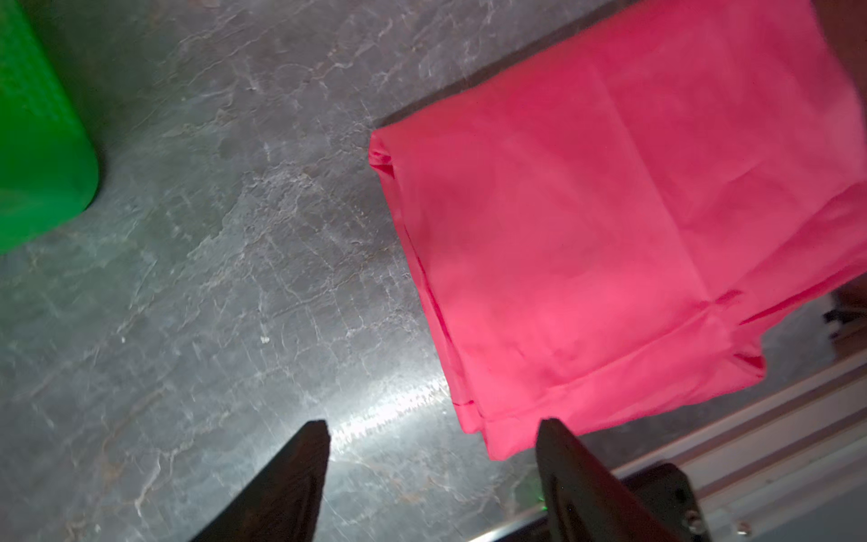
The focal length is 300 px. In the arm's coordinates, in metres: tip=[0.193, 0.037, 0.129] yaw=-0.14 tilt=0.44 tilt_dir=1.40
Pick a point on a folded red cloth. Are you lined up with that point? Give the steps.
Folded red cloth: pixel (610, 235)
Spot straight below the gripper: (427, 338)
Error right in the image ≈ 0.105 m
Error up in the image ≈ 0.066 m
Image right, in the arm's axes = (cos(yaw), sin(yaw)) = (cos(-0.14), sin(-0.14)) = (0.990, -0.140)
Image up, in the arm's axes = (-sin(yaw), cos(yaw)) = (0.140, 0.990)
Move = error right × image right + error up × image up = 0.105 × (0.990, -0.140) + 0.066 × (0.140, 0.990) = (0.113, 0.051) m
Goal = tip + move = (0.193, 0.037) + (0.113, 0.051) = (0.306, 0.088) m
Distance to move = √(0.113² + 0.051²) = 0.124 m
Lined up (within 0.02 m)? 0.124 ≥ 0.02, so no
